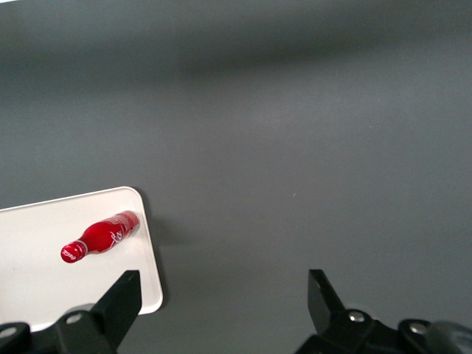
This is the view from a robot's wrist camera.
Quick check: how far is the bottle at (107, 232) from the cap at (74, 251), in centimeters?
It comes to 7.0 centimeters.
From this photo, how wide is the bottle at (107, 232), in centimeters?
It's about 5.0 centimeters across.
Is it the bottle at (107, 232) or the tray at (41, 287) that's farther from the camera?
The tray lies farther out.
